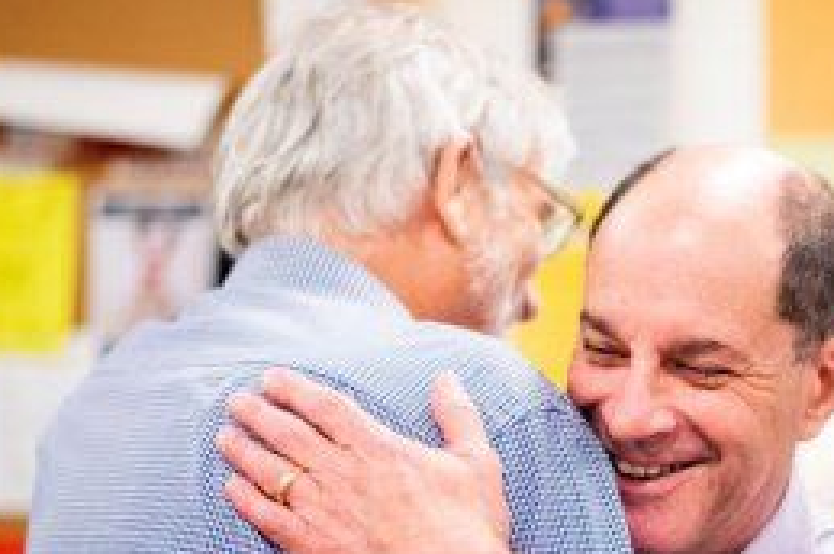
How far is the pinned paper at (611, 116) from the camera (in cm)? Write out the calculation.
Edges: (606, 22), (606, 191)
True size ≈ 22.8 cm
Size in the image = 191 − 22 = 169 px
Focal length ≈ 2060 px
Depth = focal length × true size / size in the image = 2060 × 22.8 / 169 = 277.9 cm
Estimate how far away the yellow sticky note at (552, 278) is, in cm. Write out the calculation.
Edges: (584, 191), (547, 379)
True size ≈ 26.0 cm
Size in the image = √((584 − 547)² + (379 − 191)²) = 192 px
Depth = focal length × true size / size in the image = 2060 × 26.0 / 192 = 279.0 cm
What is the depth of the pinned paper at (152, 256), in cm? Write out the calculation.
Edges: (116, 163), (116, 341)
True size ≈ 26.5 cm
Size in the image = 341 − 163 = 178 px
Depth = focal length × true size / size in the image = 2060 × 26.5 / 178 = 306.7 cm
